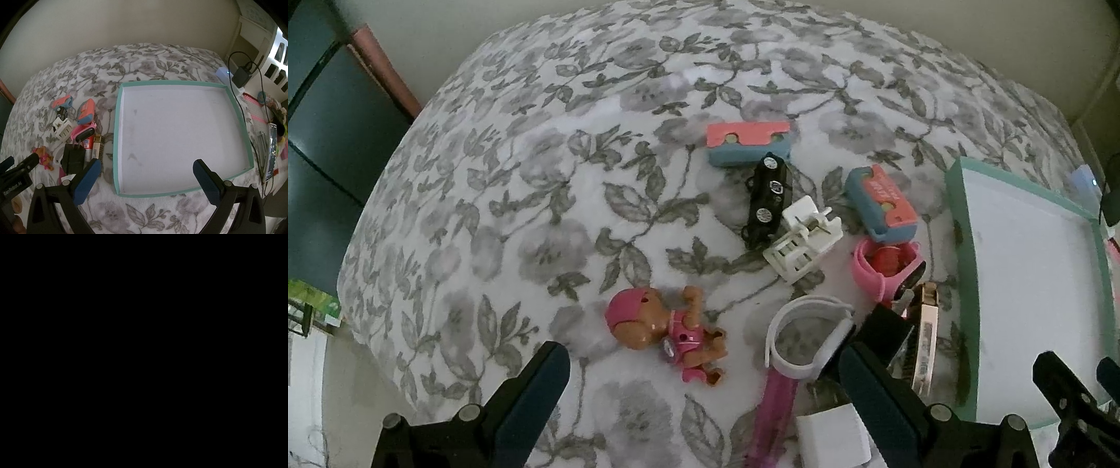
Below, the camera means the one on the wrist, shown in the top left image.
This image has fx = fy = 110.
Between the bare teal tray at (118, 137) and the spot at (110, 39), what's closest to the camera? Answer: That's the bare teal tray at (118, 137).
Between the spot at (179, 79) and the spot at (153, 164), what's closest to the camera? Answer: That's the spot at (153, 164).
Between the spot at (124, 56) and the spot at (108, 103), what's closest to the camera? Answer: That's the spot at (108, 103).
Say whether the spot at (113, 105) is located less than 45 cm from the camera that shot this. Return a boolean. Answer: true
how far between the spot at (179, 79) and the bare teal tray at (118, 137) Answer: Around 22 cm, point to point.
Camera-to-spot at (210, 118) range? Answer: Around 22 cm.
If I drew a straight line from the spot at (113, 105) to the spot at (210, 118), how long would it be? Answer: Roughly 23 cm in a straight line.
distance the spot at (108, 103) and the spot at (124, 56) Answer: They're about 21 cm apart.
